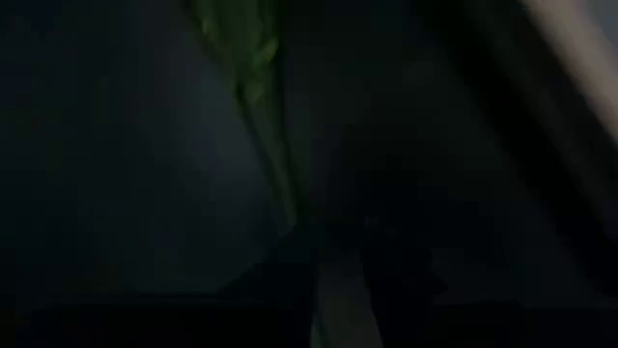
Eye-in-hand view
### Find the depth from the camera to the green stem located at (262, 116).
5.3 inches

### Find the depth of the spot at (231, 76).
5.3 inches

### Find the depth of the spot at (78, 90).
5.9 inches

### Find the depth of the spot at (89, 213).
5.9 inches

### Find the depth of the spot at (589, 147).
4.4 inches

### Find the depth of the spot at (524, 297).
4.8 inches

